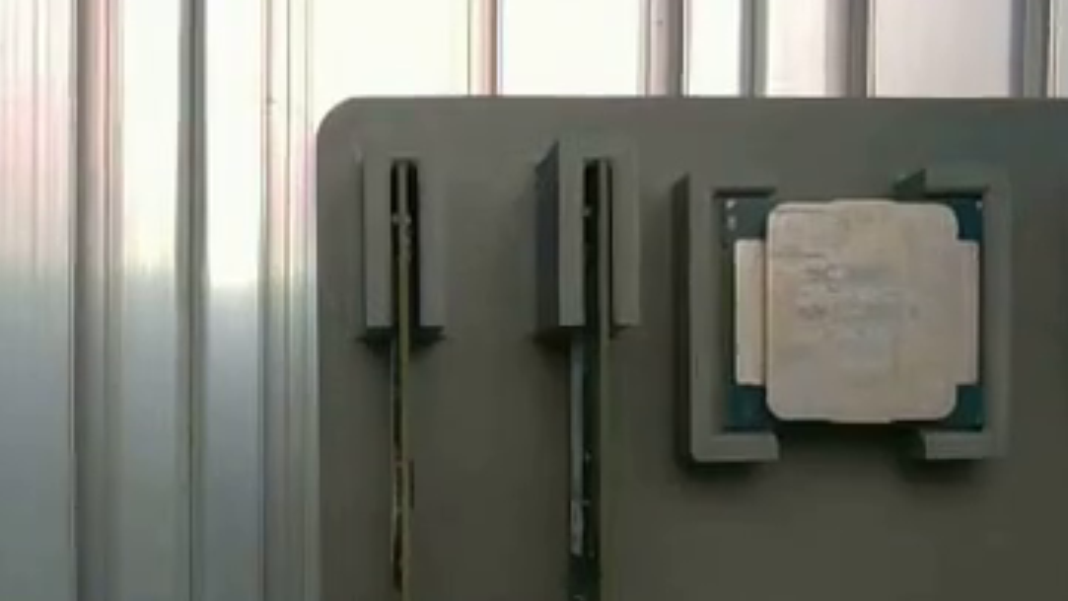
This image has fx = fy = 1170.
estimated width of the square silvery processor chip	43 mm
